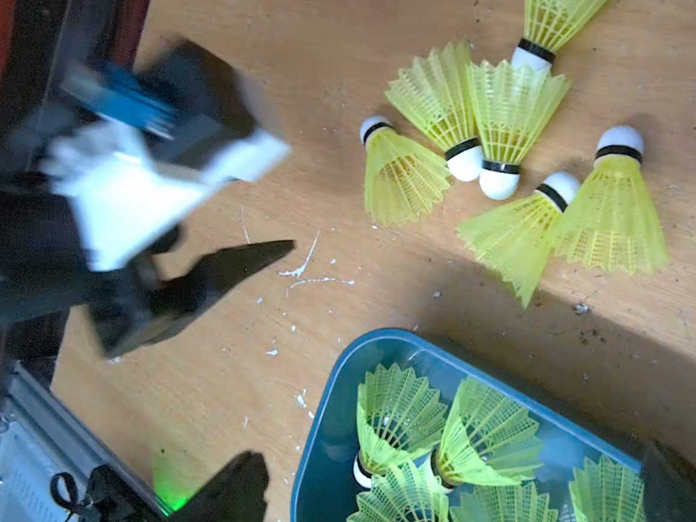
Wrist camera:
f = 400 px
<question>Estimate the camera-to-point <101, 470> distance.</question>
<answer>That's 51.6 centimetres.</answer>
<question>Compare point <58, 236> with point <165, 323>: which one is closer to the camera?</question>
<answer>Point <58, 236> is nearer.</answer>
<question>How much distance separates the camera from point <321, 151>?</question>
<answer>I'd say 36.3 centimetres.</answer>
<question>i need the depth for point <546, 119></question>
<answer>That's 24.0 centimetres.</answer>
